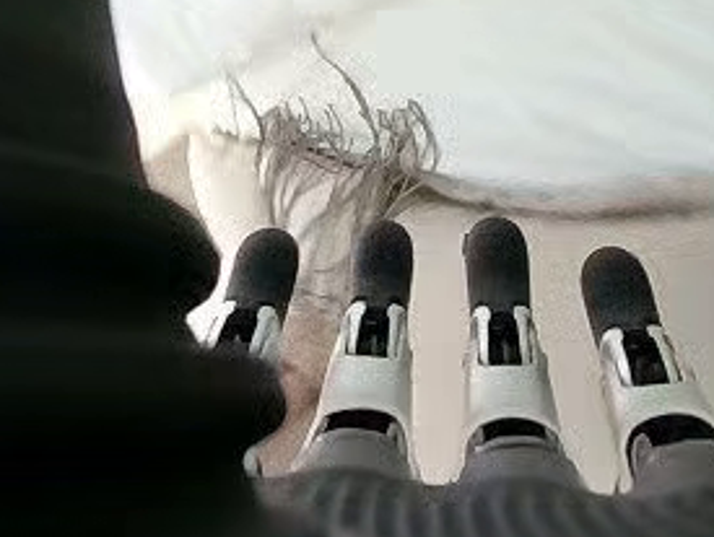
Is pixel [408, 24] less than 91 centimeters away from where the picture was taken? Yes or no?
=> yes
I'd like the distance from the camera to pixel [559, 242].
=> Pixel [559, 242] sits about 67.8 centimeters away.
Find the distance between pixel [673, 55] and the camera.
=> The depth is 45.0 centimeters.
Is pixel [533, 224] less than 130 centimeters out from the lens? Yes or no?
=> yes
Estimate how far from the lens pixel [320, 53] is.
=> Roughly 87.4 centimeters.
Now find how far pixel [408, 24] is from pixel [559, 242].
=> approx 22.5 centimeters
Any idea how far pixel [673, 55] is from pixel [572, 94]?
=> Straight line: 11.1 centimeters.
